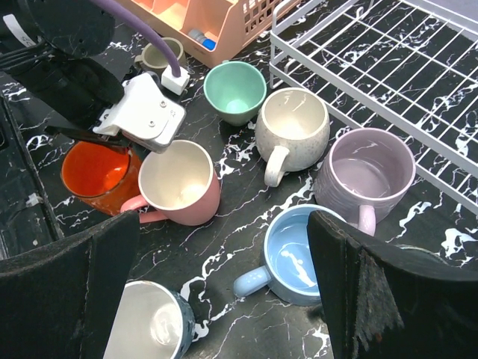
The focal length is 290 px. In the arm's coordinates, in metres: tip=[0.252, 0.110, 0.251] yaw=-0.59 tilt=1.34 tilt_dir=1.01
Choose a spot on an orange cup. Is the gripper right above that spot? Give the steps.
Orange cup: at (100, 175)
Where the gripper would land: (244, 270)
Gap right in the image ≈ -0.199 m
Gap up in the image ≈ 0.139 m
Image right, in the arm's axes = (cos(yaw), sin(yaw)) = (cos(-0.59), sin(-0.59)) = (0.831, -0.556)
Image up, in the arm's axes = (-sin(yaw), cos(yaw)) = (0.556, 0.831)
Move = gap right · image right + gap up · image up = -0.199 · (0.831, -0.556) + 0.139 · (0.556, 0.831) = (-0.088, 0.226) m
New position = tip + move = (0.252, 0.110) + (-0.088, 0.226) = (0.164, 0.336) m
Length of the move = √((-0.088)² + 0.226²) = 0.243 m
Lined up (within 0.02 m)? 0.243 ≥ 0.02, so no
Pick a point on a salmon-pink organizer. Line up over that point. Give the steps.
Salmon-pink organizer: at (231, 22)
Where the gripper would land: (244, 270)
Gap right in the image ≈ -0.012 m
Gap up in the image ≈ 0.375 m
Image right, in the arm's axes = (cos(yaw), sin(yaw)) = (cos(-0.59), sin(-0.59)) = (0.831, -0.556)
Image up, in the arm's axes = (-sin(yaw), cos(yaw)) = (0.556, 0.831)
Move = gap right · image right + gap up · image up = -0.012 · (0.831, -0.556) + 0.375 · (0.556, 0.831) = (0.199, 0.318) m
New position = tip + move = (0.252, 0.110) + (0.199, 0.318) = (0.451, 0.428) m
Length of the move = √(0.199² + 0.318²) = 0.375 m
Already lined up (within 0.02 m)? 0.375 ≥ 0.02, so no
